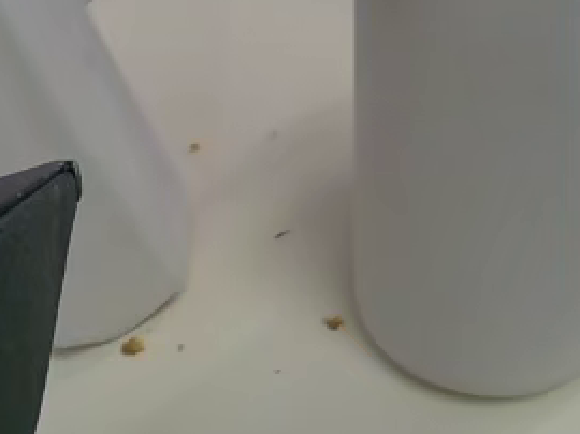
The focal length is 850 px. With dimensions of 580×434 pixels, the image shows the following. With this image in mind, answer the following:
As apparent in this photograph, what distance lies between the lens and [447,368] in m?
0.233

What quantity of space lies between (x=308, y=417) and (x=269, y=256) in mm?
63

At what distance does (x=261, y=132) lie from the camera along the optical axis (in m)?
0.339

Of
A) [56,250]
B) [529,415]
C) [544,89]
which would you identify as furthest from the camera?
[529,415]

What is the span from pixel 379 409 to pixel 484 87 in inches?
4.17

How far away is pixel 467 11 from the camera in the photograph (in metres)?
0.168

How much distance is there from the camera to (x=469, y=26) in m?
0.170

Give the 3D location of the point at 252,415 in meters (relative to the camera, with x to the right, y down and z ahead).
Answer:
(-0.011, 0.056, 0.247)

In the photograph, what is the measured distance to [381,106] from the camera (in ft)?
0.649

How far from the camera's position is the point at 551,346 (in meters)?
0.225

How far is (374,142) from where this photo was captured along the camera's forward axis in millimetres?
206

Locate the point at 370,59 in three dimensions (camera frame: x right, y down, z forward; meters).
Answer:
(0.019, -0.037, 0.194)

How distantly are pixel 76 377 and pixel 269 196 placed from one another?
0.094 metres

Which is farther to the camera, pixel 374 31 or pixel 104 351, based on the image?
pixel 104 351

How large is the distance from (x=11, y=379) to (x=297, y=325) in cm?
19.0

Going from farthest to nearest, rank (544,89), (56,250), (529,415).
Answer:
(529,415) → (544,89) → (56,250)

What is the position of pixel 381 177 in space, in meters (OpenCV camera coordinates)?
(0.023, -0.010, 0.210)

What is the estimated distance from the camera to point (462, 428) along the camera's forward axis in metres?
0.236

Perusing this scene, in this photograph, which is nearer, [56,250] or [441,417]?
[56,250]

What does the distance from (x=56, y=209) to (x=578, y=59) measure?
124 millimetres

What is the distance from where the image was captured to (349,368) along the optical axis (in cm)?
25.4

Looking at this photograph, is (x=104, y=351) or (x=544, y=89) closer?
(x=544, y=89)

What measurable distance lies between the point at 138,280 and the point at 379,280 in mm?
75
